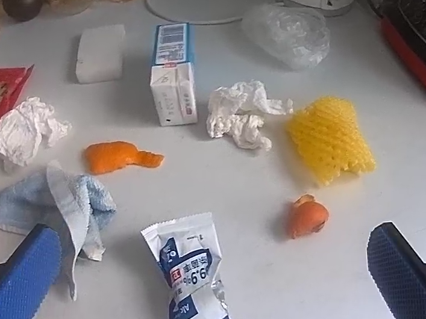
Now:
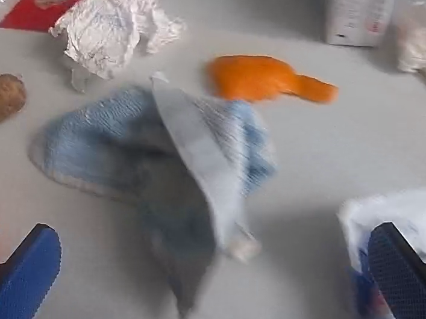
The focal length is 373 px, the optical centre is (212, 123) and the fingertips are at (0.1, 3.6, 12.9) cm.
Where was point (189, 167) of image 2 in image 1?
[61, 213]
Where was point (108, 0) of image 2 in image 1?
[20, 114]
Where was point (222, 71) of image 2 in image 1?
[91, 155]
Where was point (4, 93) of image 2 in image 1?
out of view
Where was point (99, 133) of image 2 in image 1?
[21, 199]
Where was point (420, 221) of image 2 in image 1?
[206, 233]
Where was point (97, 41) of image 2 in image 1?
[17, 142]
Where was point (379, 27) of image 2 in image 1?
[191, 111]
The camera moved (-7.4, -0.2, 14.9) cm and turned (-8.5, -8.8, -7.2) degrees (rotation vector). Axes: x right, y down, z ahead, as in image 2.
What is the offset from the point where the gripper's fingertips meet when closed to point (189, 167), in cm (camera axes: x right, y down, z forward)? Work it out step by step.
Match in image 1: (61, 213)
Lens distortion: too large to triangulate
Estimated depth ≈ 14.8 cm
Right of the camera = (x − centre x) × depth / focal length = (189 − 212) × 14.8 / 373 = -0.9 cm
Down from the camera = (y − centre y) × depth / focal length = (167 − 123) × 14.8 / 373 = 1.7 cm
Offset = (right, down, depth) − fingertips = (-0.9, 1.7, 14.8) − (0.1, 3.6, 12.9) = (-1.0, -1.9, 1.9) cm
Would closing now pinch that exact spot? no
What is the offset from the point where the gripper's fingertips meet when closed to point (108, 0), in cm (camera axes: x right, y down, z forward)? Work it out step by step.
Match in image 1: (20, 114)
Lens distortion: too large to triangulate
Estimated depth ≈ 24.9 cm
Right of the camera ≈ -7.5 cm
Down from the camera ≈ -8.8 cm
Offset = (right, down, depth) − fingertips = (-7.5, -8.8, 24.9) − (0.1, 3.6, 12.9) = (-7.6, -12.4, 12.0) cm
Would closing now pinch that exact spot? no
